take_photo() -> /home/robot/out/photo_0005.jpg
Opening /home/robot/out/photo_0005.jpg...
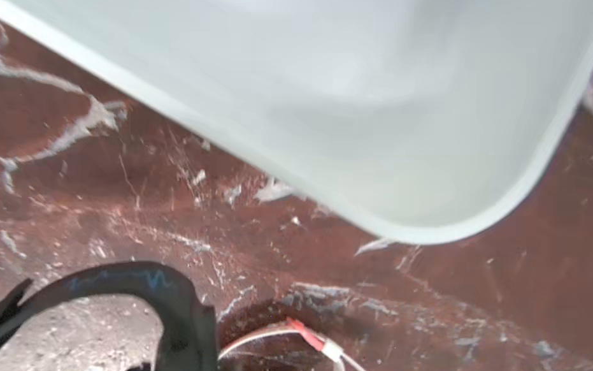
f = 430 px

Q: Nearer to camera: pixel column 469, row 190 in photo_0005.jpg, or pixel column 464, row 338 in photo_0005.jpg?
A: pixel column 469, row 190 in photo_0005.jpg
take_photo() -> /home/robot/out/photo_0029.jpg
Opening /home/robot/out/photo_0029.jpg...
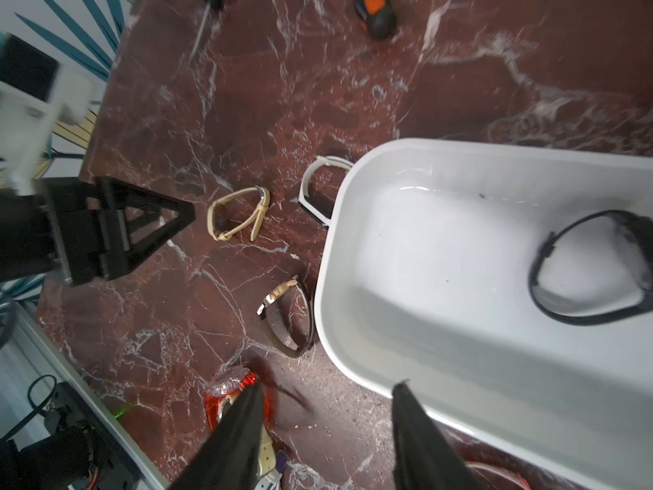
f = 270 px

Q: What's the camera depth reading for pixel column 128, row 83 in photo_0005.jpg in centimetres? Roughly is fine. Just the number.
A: 13
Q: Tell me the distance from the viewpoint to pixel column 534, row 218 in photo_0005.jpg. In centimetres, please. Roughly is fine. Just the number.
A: 27
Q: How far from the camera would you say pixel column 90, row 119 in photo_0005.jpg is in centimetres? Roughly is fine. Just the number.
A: 18
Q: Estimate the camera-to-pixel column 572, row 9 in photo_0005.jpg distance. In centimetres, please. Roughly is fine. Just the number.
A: 19
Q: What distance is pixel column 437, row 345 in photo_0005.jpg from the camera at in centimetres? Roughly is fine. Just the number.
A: 25
